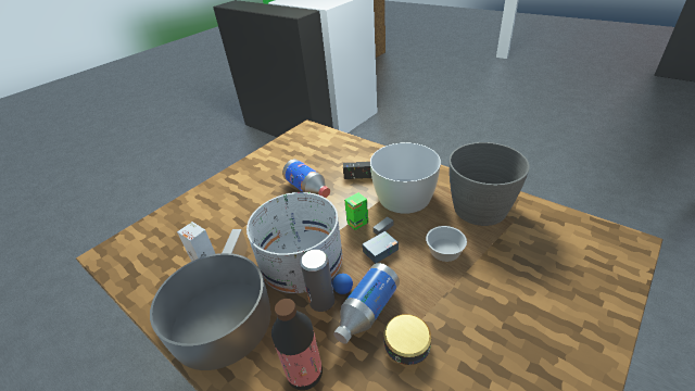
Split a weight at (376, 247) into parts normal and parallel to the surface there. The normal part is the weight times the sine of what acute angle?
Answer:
approximately 89 deg
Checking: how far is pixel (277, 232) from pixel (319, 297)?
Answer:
approximately 25.3 cm
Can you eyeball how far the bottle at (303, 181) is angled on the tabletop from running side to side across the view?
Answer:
approximately 49 deg
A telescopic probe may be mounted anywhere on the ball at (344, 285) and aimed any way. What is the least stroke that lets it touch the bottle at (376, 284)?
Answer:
approximately 1.8 cm
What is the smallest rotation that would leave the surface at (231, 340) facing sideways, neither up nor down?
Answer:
approximately 0 deg
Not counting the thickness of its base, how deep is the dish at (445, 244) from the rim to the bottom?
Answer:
approximately 3.1 cm
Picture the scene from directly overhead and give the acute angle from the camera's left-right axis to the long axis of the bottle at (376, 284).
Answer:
approximately 56 deg
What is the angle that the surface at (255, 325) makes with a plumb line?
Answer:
approximately 2 deg
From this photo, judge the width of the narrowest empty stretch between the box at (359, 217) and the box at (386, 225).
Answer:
approximately 3.2 cm
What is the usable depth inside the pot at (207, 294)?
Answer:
approximately 8.7 cm
